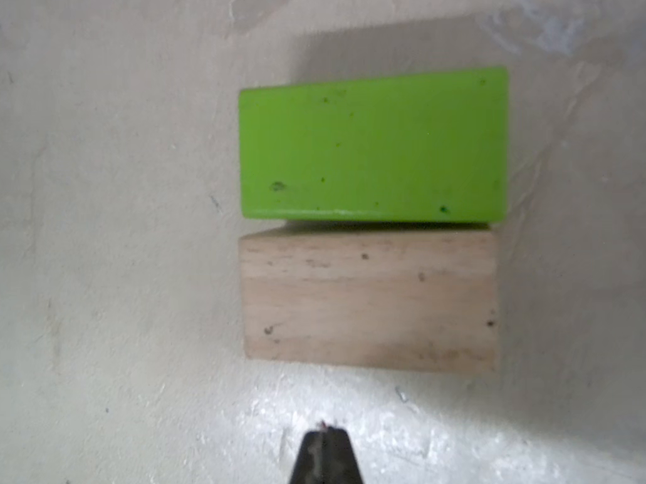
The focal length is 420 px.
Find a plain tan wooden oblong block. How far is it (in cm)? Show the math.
Location: (371, 297)
Edges: (241, 297), (497, 301)
Span in pixels = √((497 - 241)² + (301 - 297)²) = 256 px
Actual span ≈ 5.9 cm
Distance from the camera = focal length · actual span / span in pixels = 420 · 5.9 / 256 = 9.7 cm
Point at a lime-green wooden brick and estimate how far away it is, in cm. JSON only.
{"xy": [374, 145], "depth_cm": 9.2}
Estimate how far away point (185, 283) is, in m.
0.146
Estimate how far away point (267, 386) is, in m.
0.139
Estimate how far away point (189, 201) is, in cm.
14.3
